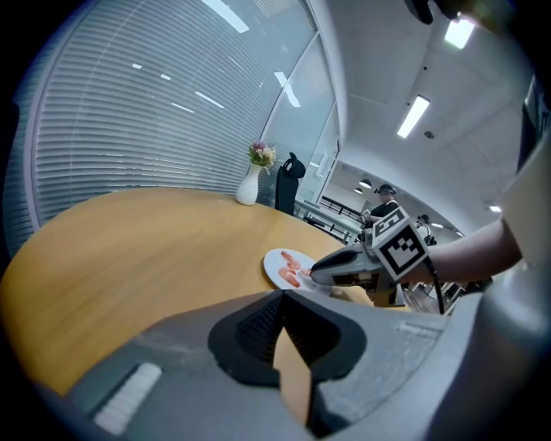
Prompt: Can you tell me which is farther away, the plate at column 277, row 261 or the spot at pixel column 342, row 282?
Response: plate at column 277, row 261

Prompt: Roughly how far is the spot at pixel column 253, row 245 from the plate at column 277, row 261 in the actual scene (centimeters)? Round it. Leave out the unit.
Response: 8

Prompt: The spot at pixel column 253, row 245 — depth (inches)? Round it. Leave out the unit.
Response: 12

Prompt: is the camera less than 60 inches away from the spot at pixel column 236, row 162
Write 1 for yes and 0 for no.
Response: 1

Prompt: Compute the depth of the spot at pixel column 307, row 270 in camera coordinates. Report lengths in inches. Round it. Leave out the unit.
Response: 11

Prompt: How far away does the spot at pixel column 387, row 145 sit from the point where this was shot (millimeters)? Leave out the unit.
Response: 2471

